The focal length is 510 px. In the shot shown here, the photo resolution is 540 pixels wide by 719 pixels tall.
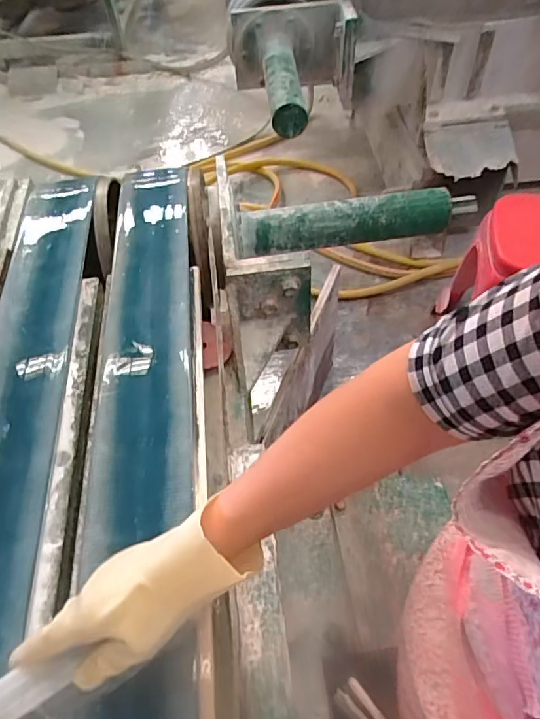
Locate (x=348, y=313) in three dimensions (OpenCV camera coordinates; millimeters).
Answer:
(259, -154, 1677)

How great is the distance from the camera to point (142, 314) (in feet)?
2.252

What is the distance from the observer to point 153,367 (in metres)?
0.642

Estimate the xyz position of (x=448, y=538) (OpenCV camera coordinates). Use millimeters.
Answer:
(220, 221, 639)

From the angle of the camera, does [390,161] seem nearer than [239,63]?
No

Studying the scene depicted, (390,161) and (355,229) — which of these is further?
(390,161)

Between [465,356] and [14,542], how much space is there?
18.95 inches

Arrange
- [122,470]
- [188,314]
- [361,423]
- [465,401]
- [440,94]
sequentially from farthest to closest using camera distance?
[440,94] → [188,314] → [122,470] → [361,423] → [465,401]

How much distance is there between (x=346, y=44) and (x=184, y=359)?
123.8 cm

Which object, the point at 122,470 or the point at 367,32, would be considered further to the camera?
the point at 367,32

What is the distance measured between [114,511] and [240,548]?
0.238 meters

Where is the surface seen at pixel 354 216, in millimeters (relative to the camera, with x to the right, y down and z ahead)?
(162, -275, 967)

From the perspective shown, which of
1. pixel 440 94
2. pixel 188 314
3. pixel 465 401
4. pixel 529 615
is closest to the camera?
pixel 529 615

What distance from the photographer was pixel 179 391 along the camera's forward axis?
2.034ft

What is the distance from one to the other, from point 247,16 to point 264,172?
2.657 feet

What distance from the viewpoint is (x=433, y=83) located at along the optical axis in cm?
155.5

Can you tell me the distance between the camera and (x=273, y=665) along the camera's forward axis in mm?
452

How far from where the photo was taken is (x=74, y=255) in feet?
2.549

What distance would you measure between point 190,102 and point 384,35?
1.290 metres

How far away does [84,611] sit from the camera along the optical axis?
34.8cm

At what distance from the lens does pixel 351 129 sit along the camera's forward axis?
2.398 meters

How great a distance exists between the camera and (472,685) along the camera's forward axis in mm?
460

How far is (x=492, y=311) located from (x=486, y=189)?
1513 mm
